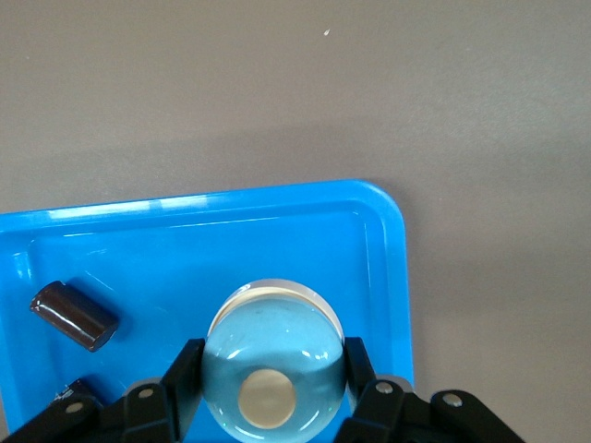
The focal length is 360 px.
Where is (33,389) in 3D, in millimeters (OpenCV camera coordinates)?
(-223, 140, 299)

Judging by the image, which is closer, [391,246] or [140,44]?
[391,246]

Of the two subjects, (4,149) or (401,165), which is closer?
(401,165)

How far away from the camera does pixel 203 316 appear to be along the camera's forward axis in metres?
0.292

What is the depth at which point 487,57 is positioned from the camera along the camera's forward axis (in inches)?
9.57

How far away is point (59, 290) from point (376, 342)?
0.830 feet

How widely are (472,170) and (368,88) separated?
0.095 metres

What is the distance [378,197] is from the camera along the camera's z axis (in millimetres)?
234

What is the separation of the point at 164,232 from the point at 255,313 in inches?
6.97

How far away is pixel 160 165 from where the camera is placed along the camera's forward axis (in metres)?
0.280

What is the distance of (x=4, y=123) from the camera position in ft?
0.953

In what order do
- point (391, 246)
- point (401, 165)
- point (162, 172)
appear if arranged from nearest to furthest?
point (391, 246) < point (401, 165) < point (162, 172)

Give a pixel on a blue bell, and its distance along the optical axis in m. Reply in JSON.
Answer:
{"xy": [274, 366], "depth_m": 0.124}

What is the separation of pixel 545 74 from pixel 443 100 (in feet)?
0.222

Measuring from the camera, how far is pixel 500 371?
273 mm

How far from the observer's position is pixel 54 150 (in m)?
0.289

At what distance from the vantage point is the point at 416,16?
9.62 inches

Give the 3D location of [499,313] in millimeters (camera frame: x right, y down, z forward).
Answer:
(151, 68, 267)
